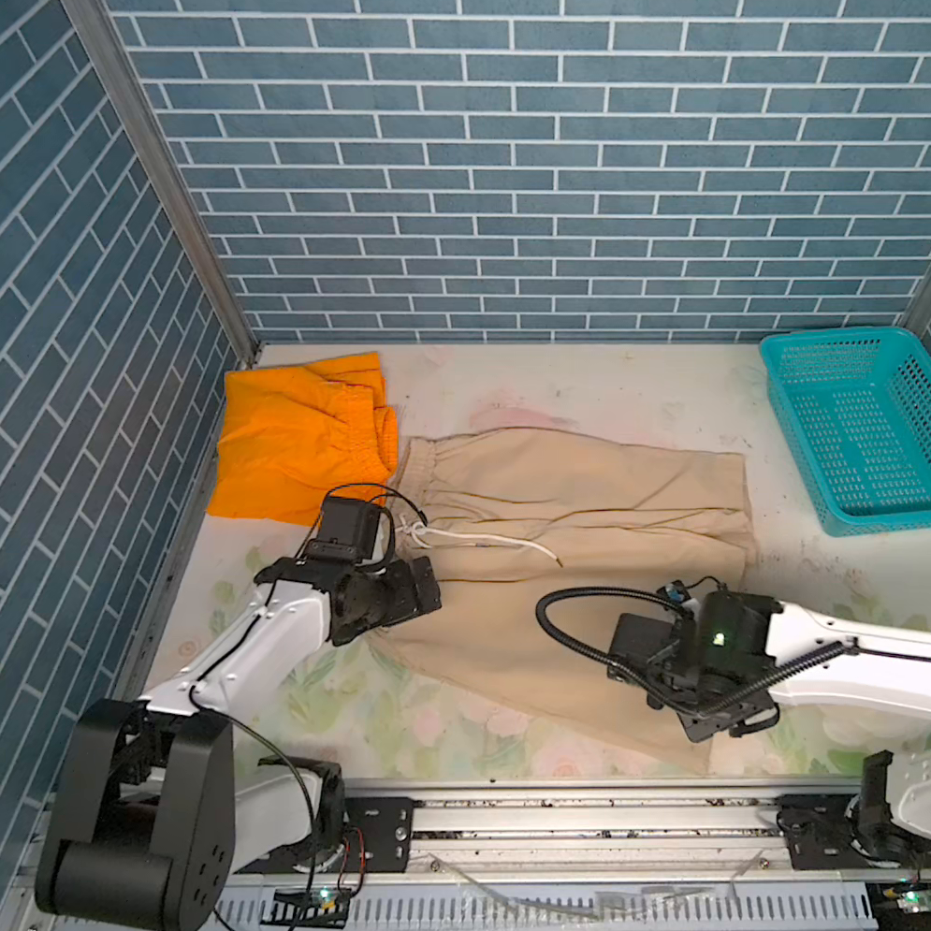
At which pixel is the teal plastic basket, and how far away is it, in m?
(879, 446), 1.107 m
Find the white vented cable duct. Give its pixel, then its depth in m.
(400, 909), 0.714 m
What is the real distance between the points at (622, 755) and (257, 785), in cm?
41.6
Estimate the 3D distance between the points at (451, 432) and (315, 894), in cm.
61.9
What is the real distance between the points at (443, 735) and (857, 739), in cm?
49.7
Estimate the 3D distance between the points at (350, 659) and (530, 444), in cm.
40.1
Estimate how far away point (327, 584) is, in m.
0.621
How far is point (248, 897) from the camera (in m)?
0.721
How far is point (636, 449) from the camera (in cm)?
109.2
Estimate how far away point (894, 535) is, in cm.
98.8
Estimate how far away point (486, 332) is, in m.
1.276
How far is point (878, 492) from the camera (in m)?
1.051
